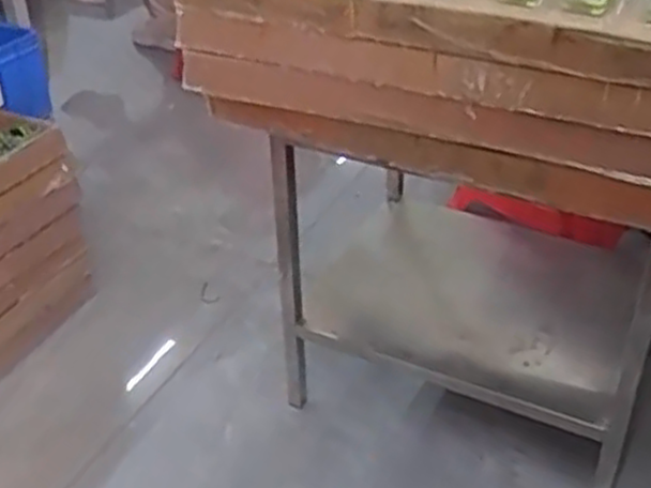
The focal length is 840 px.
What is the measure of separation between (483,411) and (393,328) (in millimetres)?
220

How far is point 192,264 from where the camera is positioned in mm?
1592

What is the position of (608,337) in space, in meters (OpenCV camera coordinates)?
(0.455, 0.150, 1.343)

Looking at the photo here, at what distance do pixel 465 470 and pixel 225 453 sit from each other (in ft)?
1.164

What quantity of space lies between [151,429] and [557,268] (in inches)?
28.33

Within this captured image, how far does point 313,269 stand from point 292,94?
2.249ft

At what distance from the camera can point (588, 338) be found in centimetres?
135.0

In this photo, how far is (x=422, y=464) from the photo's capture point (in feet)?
3.977

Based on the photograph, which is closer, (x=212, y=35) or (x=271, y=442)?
(x=212, y=35)

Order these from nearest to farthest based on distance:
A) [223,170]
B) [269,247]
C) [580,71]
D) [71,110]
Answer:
[580,71], [269,247], [223,170], [71,110]

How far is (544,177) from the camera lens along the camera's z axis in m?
0.863

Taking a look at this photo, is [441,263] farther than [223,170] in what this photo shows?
No

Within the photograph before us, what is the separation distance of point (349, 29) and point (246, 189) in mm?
1008

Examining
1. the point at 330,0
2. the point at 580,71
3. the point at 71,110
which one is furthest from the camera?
the point at 71,110

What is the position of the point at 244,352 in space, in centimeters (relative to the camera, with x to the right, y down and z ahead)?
(-13.8, 18.6, 143.8)

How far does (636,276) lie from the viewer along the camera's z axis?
1.399 meters

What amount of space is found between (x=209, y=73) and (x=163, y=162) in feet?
3.286

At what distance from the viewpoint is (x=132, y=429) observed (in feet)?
4.362

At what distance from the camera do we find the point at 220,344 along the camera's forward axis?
147.3 centimetres

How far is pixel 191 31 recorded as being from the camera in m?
0.961

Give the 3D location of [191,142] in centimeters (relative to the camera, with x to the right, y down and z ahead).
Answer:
(-32.5, -24.5, 201.8)

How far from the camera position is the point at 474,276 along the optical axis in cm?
140.1

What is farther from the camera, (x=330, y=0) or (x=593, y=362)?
(x=593, y=362)
